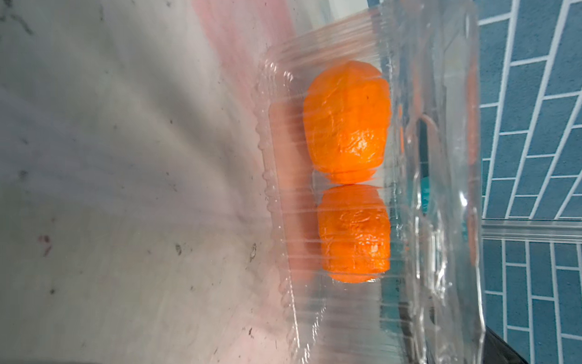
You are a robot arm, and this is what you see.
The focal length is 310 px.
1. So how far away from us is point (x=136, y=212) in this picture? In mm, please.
Approximately 95 mm.
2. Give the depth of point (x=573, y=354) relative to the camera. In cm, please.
Estimated at 56.6 cm.
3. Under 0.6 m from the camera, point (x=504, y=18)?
yes
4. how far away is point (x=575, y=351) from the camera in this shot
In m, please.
Looks like 0.568 m.
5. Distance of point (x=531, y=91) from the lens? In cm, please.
The camera is 42.4 cm from point (x=531, y=91).
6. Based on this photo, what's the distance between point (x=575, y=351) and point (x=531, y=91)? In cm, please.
That's roughly 47.7 cm.
